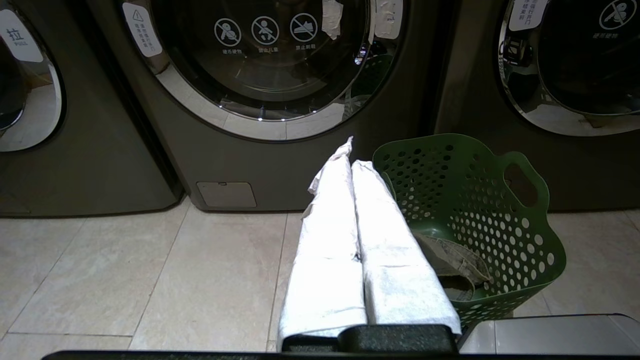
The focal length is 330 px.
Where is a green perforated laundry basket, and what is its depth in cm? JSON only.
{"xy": [441, 170], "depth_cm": 82.4}
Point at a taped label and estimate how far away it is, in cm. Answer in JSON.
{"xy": [136, 14], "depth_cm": 60.3}
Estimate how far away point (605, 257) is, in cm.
84.7
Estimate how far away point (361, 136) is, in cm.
80.7
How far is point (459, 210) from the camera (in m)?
0.846
